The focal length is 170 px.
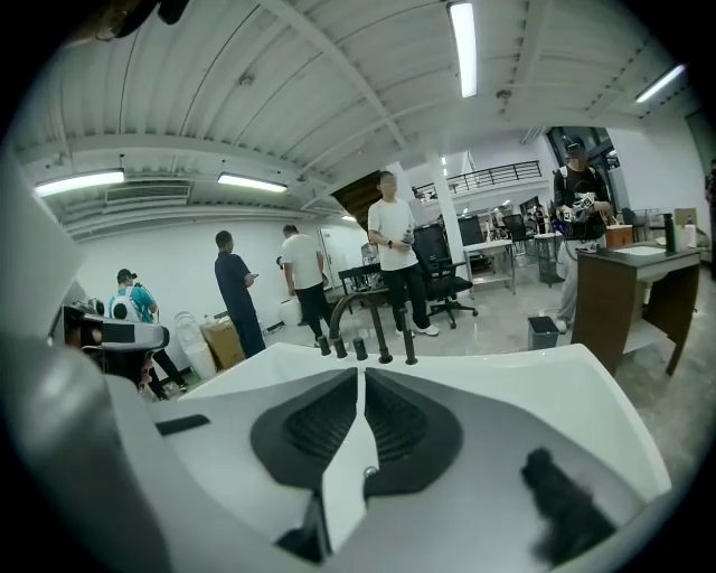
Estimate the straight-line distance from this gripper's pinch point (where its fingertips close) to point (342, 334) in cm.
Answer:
251.1

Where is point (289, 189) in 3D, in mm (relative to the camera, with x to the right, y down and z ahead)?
(-1573, -2110, 3241)

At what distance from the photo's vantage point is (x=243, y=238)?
3.137 meters

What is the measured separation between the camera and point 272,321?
356.5cm

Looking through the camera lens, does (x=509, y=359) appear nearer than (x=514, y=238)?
Yes

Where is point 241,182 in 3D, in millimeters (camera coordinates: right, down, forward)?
(-1779, -1532, 1968)

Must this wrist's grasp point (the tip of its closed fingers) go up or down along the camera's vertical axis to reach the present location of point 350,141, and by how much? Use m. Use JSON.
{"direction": "up", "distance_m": 2.431}

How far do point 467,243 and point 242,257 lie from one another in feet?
14.530

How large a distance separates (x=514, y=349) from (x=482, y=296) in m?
1.463

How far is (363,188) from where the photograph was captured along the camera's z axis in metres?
3.704

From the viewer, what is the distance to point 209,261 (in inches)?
98.91

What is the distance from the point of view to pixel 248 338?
1.508 metres

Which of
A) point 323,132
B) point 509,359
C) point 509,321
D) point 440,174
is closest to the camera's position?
point 509,359

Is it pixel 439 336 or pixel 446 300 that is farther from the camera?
pixel 446 300

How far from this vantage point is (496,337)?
4.435ft

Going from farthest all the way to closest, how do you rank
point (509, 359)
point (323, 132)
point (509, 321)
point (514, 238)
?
point (514, 238)
point (323, 132)
point (509, 321)
point (509, 359)

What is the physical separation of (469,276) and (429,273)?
0.965 metres

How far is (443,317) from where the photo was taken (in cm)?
211.2

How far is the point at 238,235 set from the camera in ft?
10.012

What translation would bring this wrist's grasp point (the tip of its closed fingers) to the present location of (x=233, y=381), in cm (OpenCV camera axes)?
(-70.0, 46.9, 62.6)

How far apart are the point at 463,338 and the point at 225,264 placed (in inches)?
96.46

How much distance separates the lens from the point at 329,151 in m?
2.147

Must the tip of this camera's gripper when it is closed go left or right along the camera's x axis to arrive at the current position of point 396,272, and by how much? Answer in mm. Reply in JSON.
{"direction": "right", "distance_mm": 369}

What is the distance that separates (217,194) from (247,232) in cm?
102.5

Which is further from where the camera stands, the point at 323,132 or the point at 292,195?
the point at 292,195

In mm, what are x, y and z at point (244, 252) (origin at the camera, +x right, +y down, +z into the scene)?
(-2473, -723, 3140)

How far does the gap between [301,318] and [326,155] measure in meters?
3.155
